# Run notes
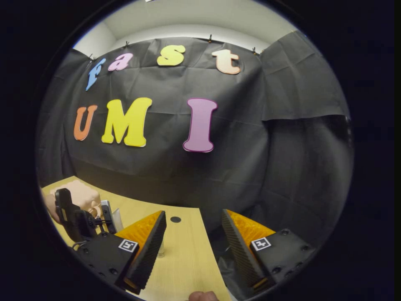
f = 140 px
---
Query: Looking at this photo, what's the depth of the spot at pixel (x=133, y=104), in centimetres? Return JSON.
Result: {"value_cm": 70.8}
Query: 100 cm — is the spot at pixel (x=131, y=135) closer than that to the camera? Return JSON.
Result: {"value": true}
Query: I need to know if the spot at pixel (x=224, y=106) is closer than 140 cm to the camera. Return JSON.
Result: {"value": true}
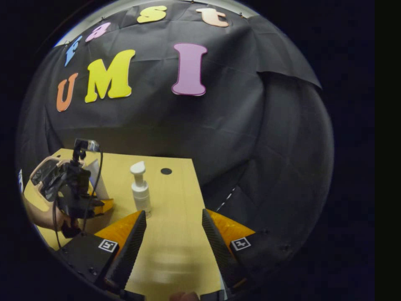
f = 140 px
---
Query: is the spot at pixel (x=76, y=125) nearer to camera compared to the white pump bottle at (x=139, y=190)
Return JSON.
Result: {"value": false}
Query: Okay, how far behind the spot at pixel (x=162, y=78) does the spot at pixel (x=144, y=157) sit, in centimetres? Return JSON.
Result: {"value_cm": 16.2}
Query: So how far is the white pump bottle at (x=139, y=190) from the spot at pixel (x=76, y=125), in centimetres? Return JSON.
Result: {"value_cm": 73.6}
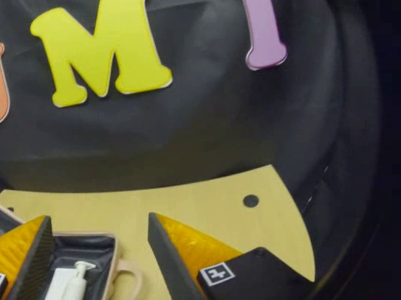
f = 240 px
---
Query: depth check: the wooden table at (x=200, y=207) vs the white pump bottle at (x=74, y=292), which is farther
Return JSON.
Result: {"value": "wooden table"}
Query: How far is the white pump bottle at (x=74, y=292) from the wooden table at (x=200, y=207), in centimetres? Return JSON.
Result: {"value_cm": 44.1}
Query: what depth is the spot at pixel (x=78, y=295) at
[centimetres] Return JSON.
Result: {"value_cm": 37.3}
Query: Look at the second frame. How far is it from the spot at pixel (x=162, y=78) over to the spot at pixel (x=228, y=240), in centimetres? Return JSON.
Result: {"value_cm": 72.8}
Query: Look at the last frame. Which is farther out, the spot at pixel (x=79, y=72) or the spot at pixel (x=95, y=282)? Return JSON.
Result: {"value": "spot at pixel (x=79, y=72)"}
